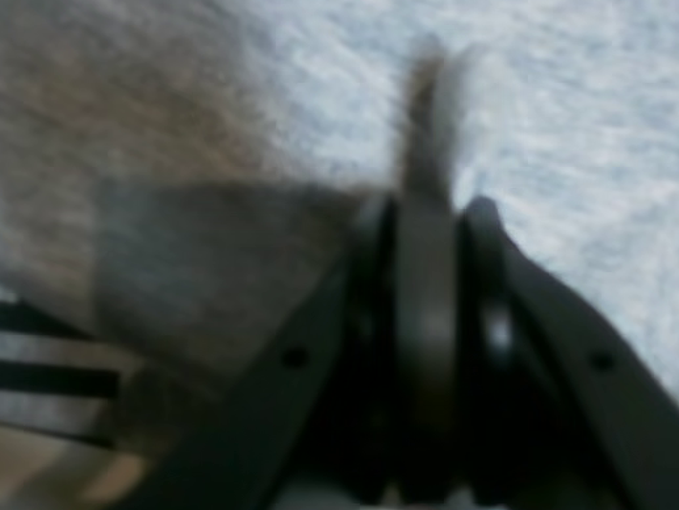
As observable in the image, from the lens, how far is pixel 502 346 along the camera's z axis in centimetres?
9.0

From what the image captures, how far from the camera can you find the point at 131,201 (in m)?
0.138

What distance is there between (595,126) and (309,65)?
55 mm

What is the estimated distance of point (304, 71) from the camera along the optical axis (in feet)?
0.451

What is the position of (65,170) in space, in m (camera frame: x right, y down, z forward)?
(-0.048, -0.015, 0.138)

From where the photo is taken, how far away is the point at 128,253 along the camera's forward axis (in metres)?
0.139

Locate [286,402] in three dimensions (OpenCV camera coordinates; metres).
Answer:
(-0.005, 0.016, 0.078)

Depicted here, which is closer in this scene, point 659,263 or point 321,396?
point 321,396

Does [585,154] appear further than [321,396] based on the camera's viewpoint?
Yes

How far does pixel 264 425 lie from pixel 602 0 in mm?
108

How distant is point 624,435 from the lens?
6.7 centimetres

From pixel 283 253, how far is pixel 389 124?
31 mm

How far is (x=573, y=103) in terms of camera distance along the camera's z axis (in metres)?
0.136

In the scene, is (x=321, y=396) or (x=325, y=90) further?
(x=325, y=90)

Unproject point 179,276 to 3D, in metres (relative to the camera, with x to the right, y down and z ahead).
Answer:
(-0.029, 0.004, 0.139)

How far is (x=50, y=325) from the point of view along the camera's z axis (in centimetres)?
15.5

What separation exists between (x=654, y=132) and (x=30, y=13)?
0.373ft

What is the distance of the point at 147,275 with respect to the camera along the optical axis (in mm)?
139

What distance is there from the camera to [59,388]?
6.39 inches

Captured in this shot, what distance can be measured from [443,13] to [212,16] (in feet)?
0.140

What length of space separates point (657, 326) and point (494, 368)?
6.5 centimetres
